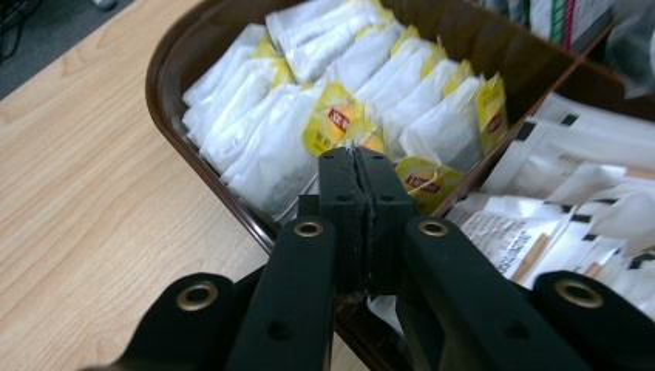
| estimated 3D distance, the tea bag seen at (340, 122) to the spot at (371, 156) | 2.4 centimetres. |
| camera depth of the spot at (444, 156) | 13.8 centimetres. |
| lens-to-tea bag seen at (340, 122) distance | 13.7 centimetres. |
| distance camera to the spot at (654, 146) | 10.5 centimetres. |
